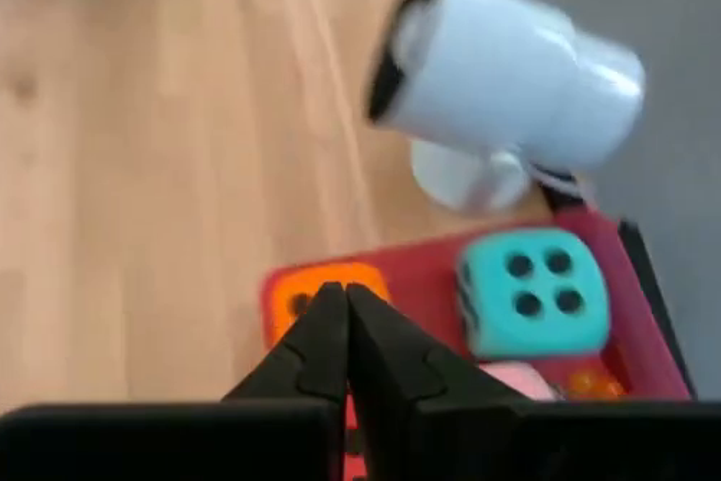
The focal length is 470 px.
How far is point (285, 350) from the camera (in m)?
0.072
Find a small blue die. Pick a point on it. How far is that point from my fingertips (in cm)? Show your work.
Where the fingertips would meet: at (350, 305), depth ≈ 10.9 cm
Small blue die: at (534, 304), depth ≈ 30.0 cm
Forward = object depth - fingertip depth = 30.0 - 10.9 = 19.1 cm
Right of the fingertips ≈ 13.7 cm
Down from the fingertips ≈ 3.2 cm
Total distance = sqrt(forward^2 + right^2 + down^2) = sqrt(19.1^2 + 13.7^2 + 3.2^2) = 23.7 cm
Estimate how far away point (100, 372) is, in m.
0.394
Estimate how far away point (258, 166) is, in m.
0.446
